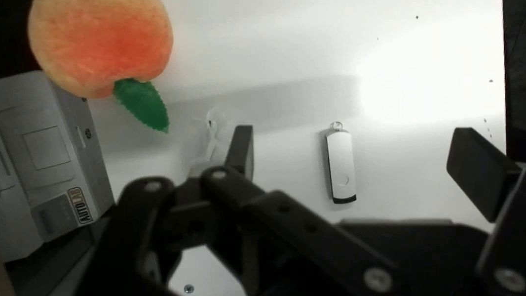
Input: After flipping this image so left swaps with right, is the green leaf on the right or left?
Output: Right
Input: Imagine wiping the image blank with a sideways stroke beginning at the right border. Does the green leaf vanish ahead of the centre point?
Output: No
